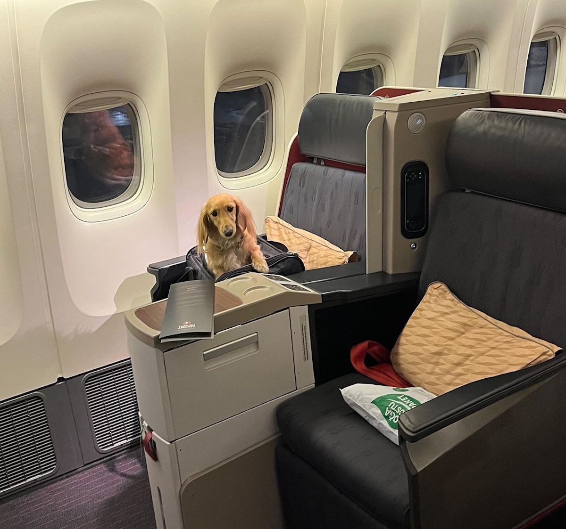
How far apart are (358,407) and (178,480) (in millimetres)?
622

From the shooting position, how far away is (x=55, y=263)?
278 cm

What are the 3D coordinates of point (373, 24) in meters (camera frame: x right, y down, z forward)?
(0.56, -1.49, 3.70)

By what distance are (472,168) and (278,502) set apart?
138cm

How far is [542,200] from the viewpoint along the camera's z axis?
1861 mm

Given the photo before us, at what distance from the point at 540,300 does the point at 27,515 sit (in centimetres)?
228

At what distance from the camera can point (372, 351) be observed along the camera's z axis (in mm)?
2230

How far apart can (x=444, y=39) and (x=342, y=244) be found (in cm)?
233

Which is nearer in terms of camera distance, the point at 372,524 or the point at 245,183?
the point at 372,524

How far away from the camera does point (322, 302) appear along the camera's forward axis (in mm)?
2115

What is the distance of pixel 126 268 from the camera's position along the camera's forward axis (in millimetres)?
3117

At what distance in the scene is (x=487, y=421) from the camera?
1.54 meters

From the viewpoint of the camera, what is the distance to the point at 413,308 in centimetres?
235

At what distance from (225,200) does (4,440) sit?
154 centimetres

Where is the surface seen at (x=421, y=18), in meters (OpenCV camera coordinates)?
(0.91, -1.61, 3.89)

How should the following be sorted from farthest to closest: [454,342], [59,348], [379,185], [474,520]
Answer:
[59,348] → [379,185] → [454,342] → [474,520]

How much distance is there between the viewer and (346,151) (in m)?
2.79

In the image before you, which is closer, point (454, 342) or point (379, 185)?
point (454, 342)

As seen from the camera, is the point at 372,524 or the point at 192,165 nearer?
the point at 372,524

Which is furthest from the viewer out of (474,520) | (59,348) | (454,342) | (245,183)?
(245,183)

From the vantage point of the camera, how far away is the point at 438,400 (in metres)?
1.53

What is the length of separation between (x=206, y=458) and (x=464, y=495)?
2.70 feet

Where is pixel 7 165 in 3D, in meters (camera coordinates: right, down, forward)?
(-1.16, -0.42, 2.52)
